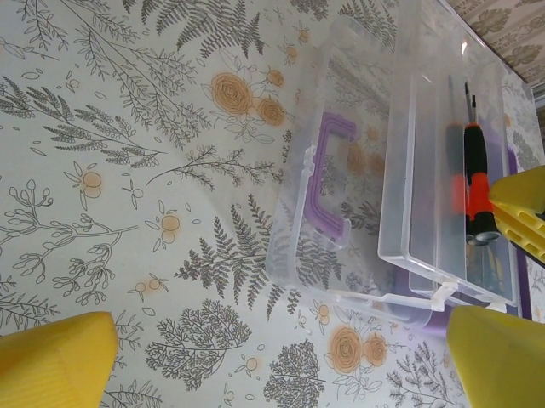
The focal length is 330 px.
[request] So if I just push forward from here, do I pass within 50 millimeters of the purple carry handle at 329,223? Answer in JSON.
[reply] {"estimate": false}
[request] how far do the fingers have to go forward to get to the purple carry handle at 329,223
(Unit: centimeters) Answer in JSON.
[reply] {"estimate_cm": 20.2}
